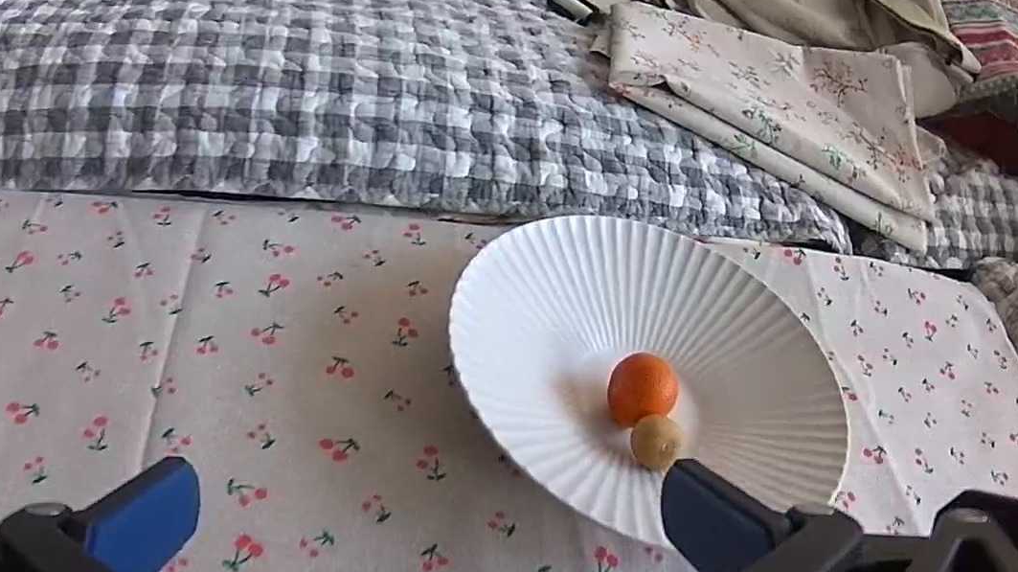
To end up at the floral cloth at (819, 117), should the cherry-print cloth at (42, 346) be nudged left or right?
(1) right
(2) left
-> 1
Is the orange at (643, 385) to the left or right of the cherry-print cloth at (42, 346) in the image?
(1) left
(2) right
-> 2
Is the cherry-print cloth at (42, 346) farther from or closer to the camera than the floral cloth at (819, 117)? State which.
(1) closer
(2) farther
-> 1
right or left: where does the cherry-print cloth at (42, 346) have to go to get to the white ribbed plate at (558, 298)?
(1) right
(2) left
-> 1
